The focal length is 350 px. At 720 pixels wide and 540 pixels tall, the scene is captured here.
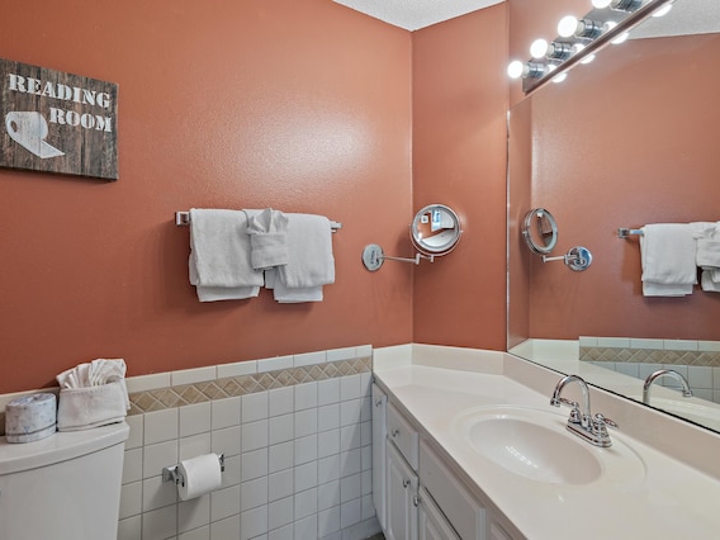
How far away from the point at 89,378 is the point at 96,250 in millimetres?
426

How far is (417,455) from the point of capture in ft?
4.16

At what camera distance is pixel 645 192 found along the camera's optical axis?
3.96ft

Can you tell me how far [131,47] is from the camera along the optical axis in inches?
50.8

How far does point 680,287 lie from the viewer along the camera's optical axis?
3.63ft

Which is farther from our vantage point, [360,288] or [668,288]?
[360,288]

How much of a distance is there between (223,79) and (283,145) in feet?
1.09

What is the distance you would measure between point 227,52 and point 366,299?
1.23 metres

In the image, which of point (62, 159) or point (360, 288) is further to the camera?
point (360, 288)

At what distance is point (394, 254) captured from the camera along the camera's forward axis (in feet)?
6.10

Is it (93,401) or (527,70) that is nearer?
(93,401)

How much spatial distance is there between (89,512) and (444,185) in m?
1.84

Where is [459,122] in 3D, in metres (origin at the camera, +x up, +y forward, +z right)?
(0.74, 1.76, 0.50)

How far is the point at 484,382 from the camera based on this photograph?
1611 millimetres

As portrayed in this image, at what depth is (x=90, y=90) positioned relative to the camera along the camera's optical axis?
1208 millimetres

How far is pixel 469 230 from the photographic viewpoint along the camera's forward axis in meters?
1.75

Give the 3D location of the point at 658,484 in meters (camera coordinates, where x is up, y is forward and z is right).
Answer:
(-0.52, 0.85, 0.73)

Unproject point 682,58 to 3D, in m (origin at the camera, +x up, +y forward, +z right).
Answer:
(0.65, 1.08, 1.00)

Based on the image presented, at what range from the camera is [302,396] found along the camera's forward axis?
1.59 meters

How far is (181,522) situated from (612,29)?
2370mm

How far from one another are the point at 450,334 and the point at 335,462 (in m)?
0.82
